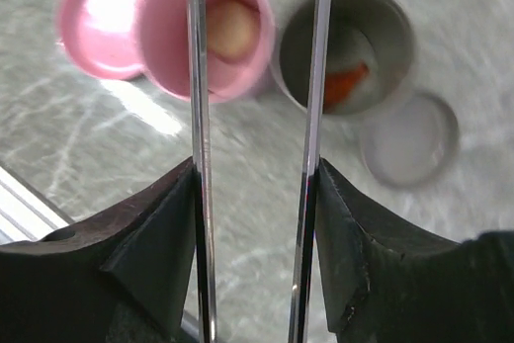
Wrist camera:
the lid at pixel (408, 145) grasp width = 108 millimetres
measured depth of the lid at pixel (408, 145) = 429 millimetres
